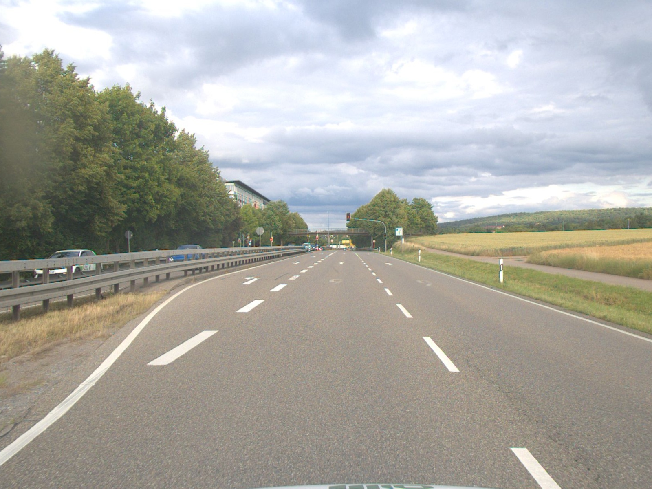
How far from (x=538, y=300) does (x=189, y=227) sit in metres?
61.6

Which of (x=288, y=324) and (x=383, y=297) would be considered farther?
(x=383, y=297)

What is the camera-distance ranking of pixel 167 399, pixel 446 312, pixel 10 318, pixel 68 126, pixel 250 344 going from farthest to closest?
pixel 68 126, pixel 446 312, pixel 10 318, pixel 250 344, pixel 167 399

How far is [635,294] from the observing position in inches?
906

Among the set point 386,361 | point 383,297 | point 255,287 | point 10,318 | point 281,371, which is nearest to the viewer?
point 281,371

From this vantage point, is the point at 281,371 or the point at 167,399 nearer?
the point at 167,399

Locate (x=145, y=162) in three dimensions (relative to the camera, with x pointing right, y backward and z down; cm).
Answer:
(-1421, -5218, -613)

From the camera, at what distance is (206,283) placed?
79.1ft

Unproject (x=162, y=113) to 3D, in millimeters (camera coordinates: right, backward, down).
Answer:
(-14047, -57073, -10706)

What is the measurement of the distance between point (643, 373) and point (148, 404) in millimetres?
5657

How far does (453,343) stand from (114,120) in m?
47.6

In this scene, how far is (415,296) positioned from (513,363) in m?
10.9

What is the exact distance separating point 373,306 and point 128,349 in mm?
7691

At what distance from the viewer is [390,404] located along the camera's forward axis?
618 cm

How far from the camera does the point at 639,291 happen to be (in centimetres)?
2329

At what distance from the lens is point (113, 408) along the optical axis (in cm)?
605

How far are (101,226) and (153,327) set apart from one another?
119 feet

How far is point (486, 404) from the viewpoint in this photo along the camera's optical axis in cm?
626

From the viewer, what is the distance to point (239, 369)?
785 cm

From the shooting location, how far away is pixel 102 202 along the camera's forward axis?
45.5m

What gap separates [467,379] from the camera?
7421mm

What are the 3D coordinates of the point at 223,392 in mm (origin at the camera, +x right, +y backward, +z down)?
(-1039, -6691, 1424)

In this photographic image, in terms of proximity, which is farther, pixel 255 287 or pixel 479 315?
pixel 255 287
